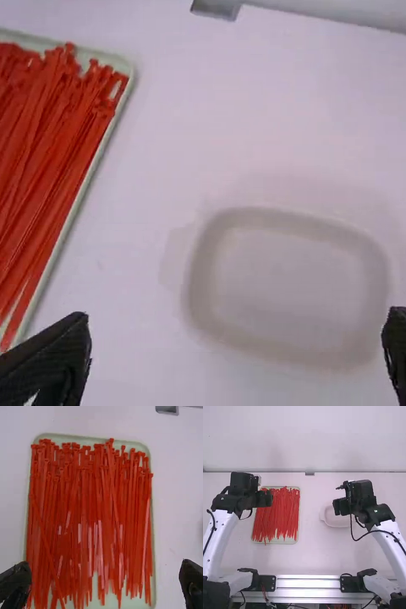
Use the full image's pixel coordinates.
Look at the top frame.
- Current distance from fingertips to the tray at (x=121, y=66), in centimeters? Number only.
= 41.3
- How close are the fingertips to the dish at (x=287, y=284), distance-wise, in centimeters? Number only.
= 25.1
